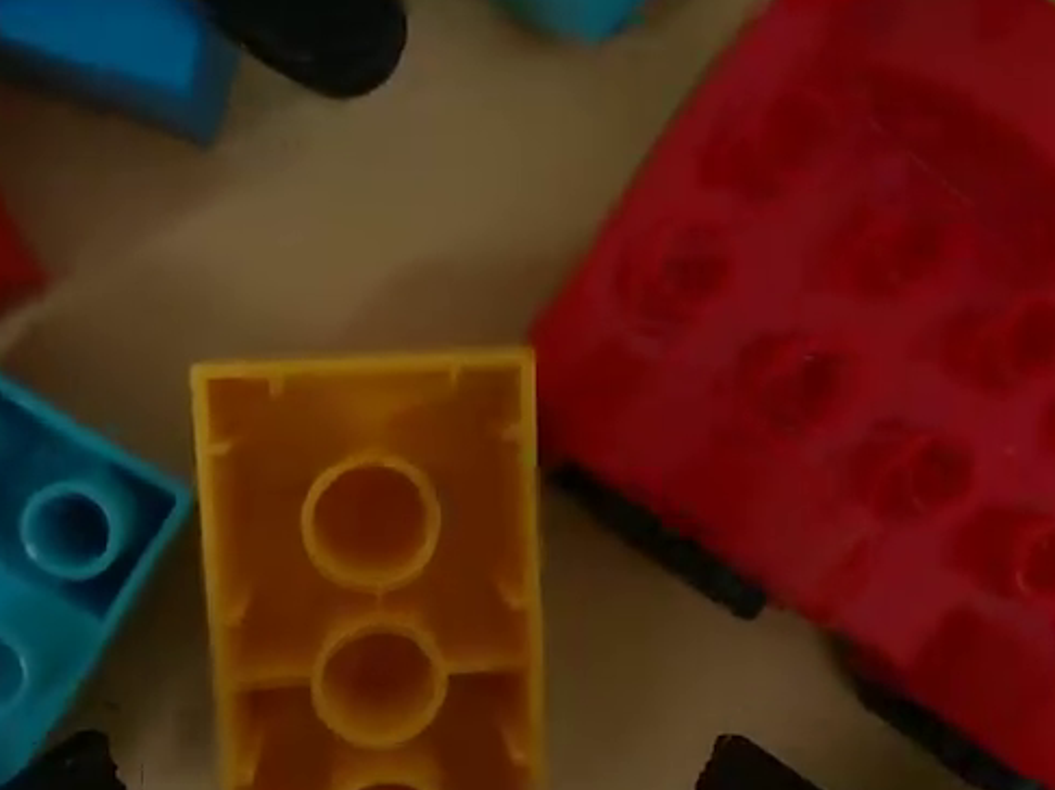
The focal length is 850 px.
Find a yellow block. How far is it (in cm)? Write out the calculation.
Position in the image: (372, 500)
Edge pixels: (216, 679), (542, 663)
Span in pixels = √((542 - 216)² + (679 - 663)²) = 326 px
Physical span ≈ 3.2 cm
Depth = focal length · physical span / span in pixels = 850 · 3.2 / 326 = 8.3 cm
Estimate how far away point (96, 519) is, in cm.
8.5
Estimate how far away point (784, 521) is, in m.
0.081
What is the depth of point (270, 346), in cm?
10.2
